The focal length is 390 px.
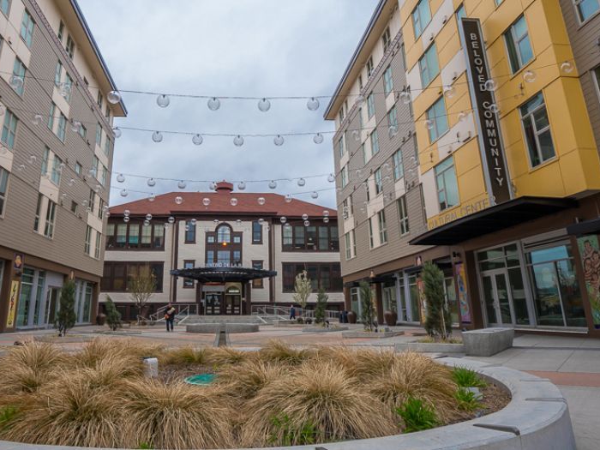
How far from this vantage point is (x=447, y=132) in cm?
1854

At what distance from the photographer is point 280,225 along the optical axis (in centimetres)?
4686

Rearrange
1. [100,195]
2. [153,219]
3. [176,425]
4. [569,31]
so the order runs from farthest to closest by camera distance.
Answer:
1. [153,219]
2. [100,195]
3. [569,31]
4. [176,425]

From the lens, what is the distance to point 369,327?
58.7 feet

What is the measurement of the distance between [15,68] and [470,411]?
22976mm

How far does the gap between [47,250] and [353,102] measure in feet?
79.8

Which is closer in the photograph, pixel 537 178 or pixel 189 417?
pixel 189 417

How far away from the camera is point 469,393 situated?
472 centimetres

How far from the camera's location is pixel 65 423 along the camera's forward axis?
3084 mm

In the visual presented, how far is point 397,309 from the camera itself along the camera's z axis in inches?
1030

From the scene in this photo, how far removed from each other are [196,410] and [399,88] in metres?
23.6

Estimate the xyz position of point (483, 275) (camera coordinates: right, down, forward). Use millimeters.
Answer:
(7632, 2149, 17764)

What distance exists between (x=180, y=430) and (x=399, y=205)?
22.5m

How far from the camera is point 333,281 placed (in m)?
45.5

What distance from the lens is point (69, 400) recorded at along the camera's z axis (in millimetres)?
3313

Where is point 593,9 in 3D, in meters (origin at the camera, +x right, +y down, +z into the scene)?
(8.65, -6.43, 12.91)

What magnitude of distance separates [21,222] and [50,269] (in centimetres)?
437

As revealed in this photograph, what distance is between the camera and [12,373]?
14.9ft

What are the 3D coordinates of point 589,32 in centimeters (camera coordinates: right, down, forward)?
(852, -576, 1288)

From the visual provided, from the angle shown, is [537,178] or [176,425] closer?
[176,425]

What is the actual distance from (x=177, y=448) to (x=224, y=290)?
4022 centimetres

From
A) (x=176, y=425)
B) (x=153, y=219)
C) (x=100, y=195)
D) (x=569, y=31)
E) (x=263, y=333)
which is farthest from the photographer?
(x=153, y=219)

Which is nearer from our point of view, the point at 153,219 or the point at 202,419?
the point at 202,419
